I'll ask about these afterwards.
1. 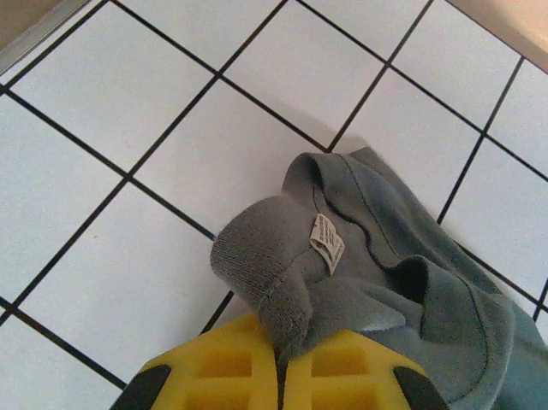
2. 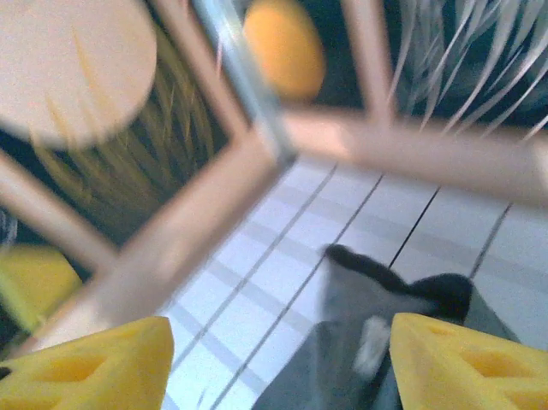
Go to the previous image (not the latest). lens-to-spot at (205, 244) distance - 22.1 cm
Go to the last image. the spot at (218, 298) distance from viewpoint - 57.6 cm
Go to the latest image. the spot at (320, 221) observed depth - 60.6 cm
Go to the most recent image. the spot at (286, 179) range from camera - 72.2 cm
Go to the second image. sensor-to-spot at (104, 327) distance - 58.8 cm
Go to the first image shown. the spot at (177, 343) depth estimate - 20.5 cm
